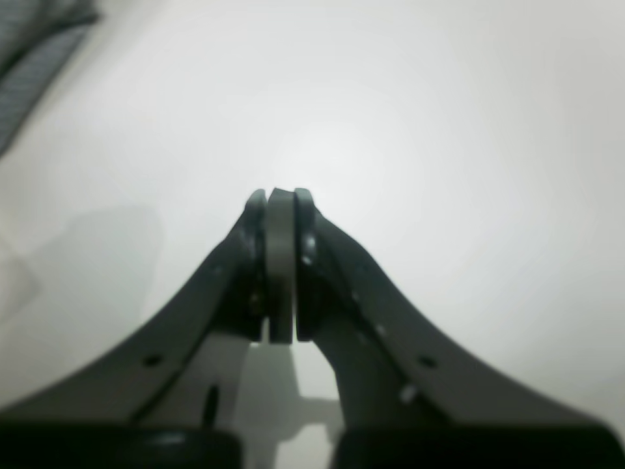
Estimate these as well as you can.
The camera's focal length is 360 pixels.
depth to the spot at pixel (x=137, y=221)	19 centimetres
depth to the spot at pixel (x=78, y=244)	19 centimetres
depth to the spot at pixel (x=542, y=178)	22 centimetres
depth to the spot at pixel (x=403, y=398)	6 centimetres
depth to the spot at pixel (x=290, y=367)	20 centimetres
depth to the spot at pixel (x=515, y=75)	22 centimetres
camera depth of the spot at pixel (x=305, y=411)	20 centimetres
